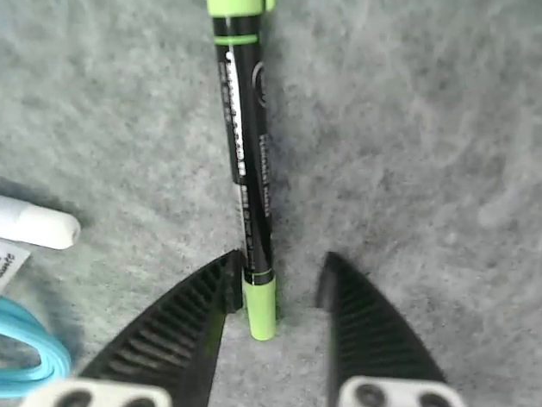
Q: In three-dimensional space, how far apart are the point at (x=319, y=315) and the point at (x=227, y=227)?
A: About 4.8 centimeters
Q: Tell me the distance between the point at (x=324, y=22) and the point at (x=208, y=124).
A: About 4.1 centimeters
Q: Camera-wise, the point at (x=218, y=125) or the point at (x=115, y=309), which is closer?
A: The point at (x=218, y=125)
Q: For the point at (x=319, y=315) and the point at (x=324, y=22), whose distance to the camera is larger?
A: The point at (x=319, y=315)
Q: The point at (x=208, y=124) closer than 5 centimeters to the lens?
A: No
Q: Need depth of the point at (x=234, y=9) from the camera.
A: About 8.7 centimeters
